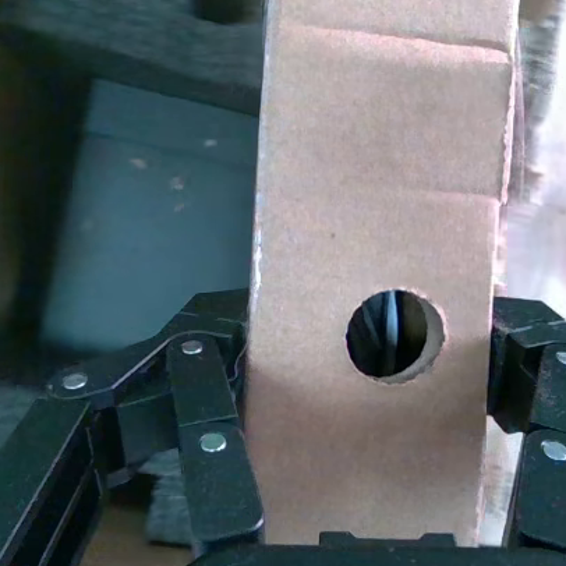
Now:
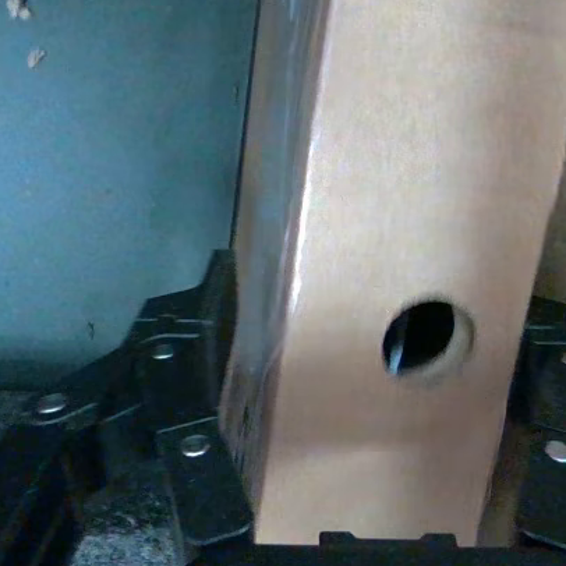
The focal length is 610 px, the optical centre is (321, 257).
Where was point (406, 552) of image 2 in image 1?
on the gripper
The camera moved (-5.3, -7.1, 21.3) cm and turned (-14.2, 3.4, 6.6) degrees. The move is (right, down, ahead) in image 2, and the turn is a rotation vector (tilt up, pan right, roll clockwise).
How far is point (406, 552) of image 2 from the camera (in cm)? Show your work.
Same point in image 1: it moves with the camera, so can't triangulate
Estimated depth ≈ 7.2 cm
